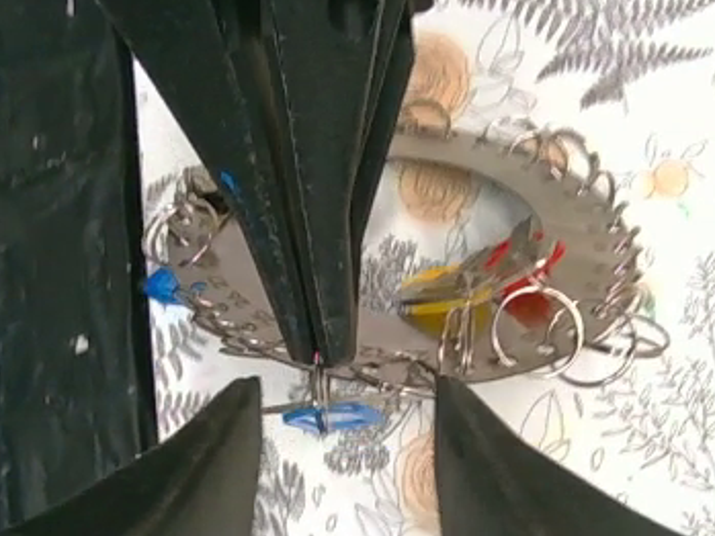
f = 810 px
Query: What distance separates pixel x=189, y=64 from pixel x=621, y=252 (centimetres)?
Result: 16.4 cm
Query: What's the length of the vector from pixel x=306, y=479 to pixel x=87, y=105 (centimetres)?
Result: 17.8 cm
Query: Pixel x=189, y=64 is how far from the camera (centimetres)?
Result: 13.4 cm
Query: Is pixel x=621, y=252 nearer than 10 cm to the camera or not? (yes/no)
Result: no
